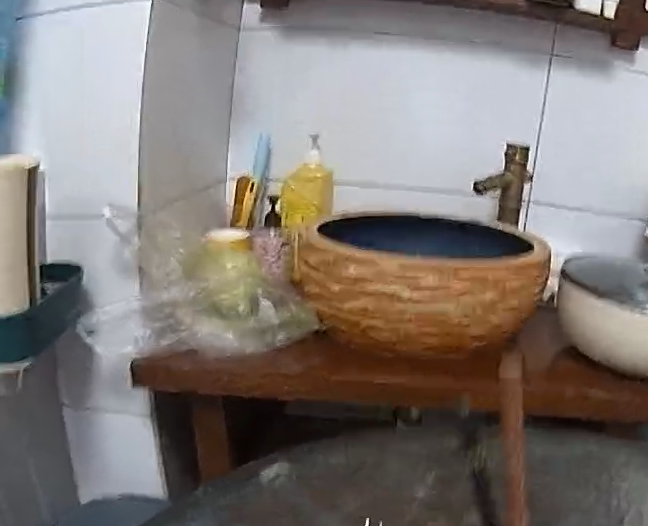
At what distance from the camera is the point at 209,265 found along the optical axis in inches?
34.61

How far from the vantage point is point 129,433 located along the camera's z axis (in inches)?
36.18

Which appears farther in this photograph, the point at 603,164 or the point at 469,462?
the point at 603,164

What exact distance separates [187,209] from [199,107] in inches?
6.79

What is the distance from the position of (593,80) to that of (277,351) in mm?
777

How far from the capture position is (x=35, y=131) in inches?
32.36

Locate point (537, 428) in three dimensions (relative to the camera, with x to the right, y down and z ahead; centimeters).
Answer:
(24.3, 18.8, 65.3)

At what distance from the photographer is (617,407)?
729 millimetres

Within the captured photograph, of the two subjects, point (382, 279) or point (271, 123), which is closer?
point (382, 279)

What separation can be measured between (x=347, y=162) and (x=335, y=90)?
0.469 ft

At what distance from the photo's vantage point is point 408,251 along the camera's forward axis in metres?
1.073

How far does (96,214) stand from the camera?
2.752 feet

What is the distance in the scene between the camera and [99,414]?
3.017 ft

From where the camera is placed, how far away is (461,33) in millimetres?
1093

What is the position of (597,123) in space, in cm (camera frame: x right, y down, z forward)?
(50.8, -29.0, 109.2)

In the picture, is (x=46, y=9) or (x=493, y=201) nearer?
(x=46, y=9)

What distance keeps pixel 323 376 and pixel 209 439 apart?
20.9cm
